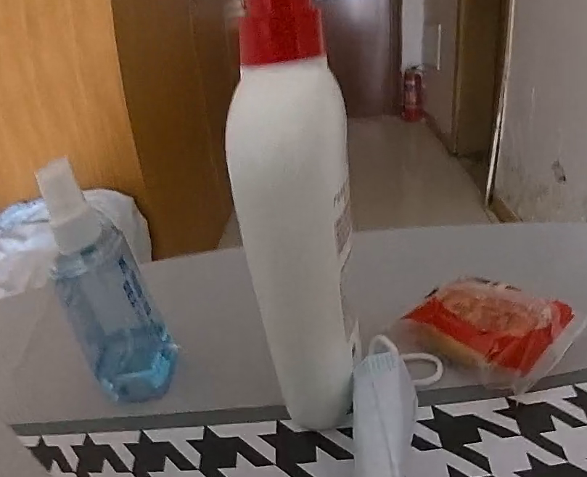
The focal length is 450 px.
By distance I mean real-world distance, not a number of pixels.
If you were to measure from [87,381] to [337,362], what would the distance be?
16.2 centimetres

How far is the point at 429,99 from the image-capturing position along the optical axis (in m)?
3.12

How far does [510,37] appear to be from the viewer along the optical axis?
155.8 centimetres

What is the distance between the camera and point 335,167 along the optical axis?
14.2 centimetres

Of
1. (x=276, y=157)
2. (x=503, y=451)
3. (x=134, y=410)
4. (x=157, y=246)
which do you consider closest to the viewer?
(x=276, y=157)

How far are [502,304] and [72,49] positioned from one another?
1260 mm

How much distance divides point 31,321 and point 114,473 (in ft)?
0.61

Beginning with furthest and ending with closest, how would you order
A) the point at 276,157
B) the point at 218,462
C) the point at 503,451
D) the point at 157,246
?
the point at 157,246 > the point at 218,462 > the point at 503,451 > the point at 276,157

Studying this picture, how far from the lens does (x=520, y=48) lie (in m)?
1.49

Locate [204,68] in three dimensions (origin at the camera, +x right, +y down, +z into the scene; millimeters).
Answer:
(-412, -757, 1853)

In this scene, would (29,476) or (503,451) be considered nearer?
(29,476)

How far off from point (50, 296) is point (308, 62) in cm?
30.3

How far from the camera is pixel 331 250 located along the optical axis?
15.0cm

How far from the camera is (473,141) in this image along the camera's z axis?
2.48 meters

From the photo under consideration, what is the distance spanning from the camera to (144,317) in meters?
0.21

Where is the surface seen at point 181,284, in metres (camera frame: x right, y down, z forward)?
(-0.079, 0.029, 0.307)

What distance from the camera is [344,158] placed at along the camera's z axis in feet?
0.48

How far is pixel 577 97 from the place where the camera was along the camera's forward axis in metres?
1.10

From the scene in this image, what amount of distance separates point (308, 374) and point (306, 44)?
120 mm

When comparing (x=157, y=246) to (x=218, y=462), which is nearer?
(x=218, y=462)

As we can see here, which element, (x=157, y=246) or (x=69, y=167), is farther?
(x=157, y=246)

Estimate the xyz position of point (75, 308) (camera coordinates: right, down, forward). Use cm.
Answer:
(-10.5, 2.5, 19.3)

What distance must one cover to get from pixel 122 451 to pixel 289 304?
0.391ft
